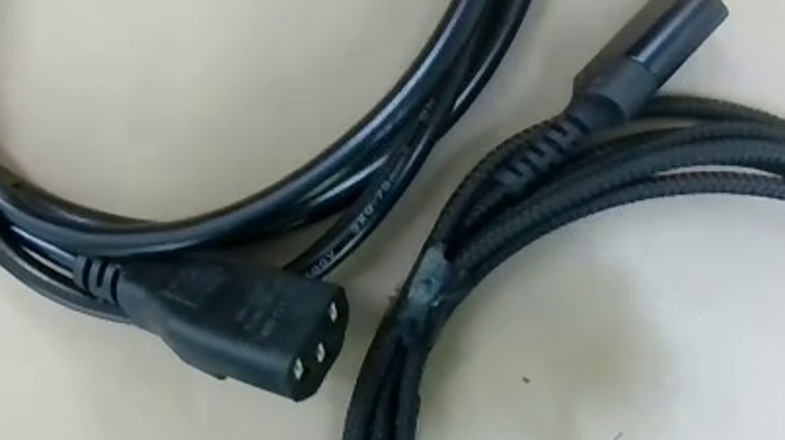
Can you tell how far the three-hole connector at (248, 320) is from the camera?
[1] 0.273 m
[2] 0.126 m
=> [2] 0.126 m
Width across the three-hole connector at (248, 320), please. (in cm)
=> 2.1 cm.
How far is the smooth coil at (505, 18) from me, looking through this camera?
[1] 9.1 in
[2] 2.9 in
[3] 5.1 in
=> [3] 5.1 in
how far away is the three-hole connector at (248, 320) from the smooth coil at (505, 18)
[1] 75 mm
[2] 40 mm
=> [1] 75 mm
